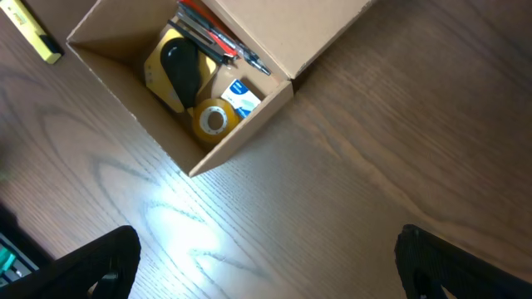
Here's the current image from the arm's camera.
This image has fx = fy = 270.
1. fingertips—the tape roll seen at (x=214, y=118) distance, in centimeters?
26
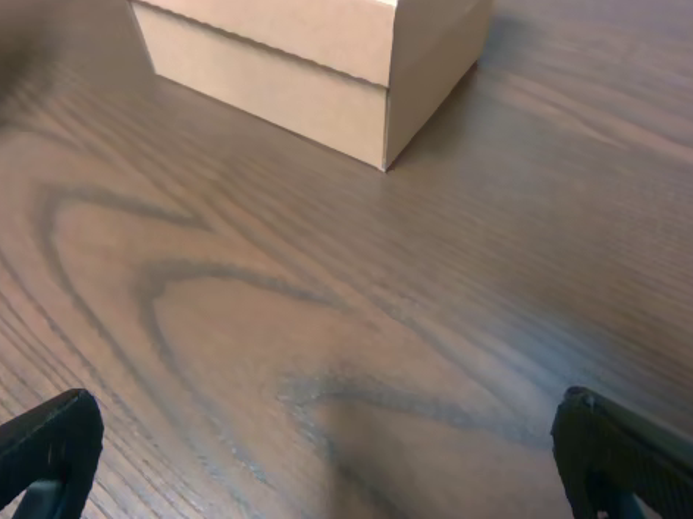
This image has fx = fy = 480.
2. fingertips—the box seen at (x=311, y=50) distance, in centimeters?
19
